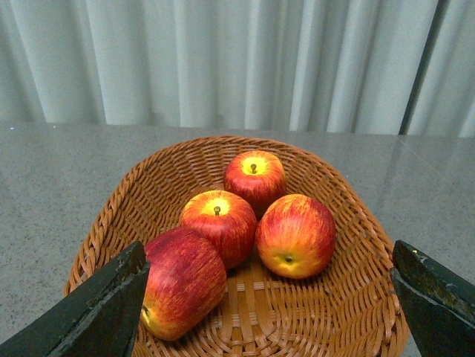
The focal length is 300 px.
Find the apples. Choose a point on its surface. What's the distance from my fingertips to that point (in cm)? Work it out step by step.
Where the fingertips would meet: at (263, 245), depth ≈ 10.2 cm
Apples: at (245, 224), depth ≈ 25.0 cm
Forward = object depth - fingertip depth = 25.0 - 10.2 = 14.8 cm
Right of the fingertips ≈ -0.2 cm
Down from the fingertips ≈ 1.3 cm
Total distance = √(forward² + right² + down²) = √(14.8² + (-0.2)² + 1.3²) = 14.9 cm
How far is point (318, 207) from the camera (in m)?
0.251
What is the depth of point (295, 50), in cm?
58.0
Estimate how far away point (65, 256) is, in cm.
30.1
